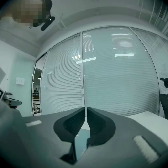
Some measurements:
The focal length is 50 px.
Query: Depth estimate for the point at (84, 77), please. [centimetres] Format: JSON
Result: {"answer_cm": 62.0}
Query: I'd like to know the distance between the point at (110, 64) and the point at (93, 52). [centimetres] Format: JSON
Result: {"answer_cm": 28.9}
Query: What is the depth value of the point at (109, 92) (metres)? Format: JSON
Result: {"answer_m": 0.497}
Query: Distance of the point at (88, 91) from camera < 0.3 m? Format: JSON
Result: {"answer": false}
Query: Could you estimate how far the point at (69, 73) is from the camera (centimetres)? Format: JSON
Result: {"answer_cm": 71.5}
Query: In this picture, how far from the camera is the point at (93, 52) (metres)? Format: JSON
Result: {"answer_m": 0.615}
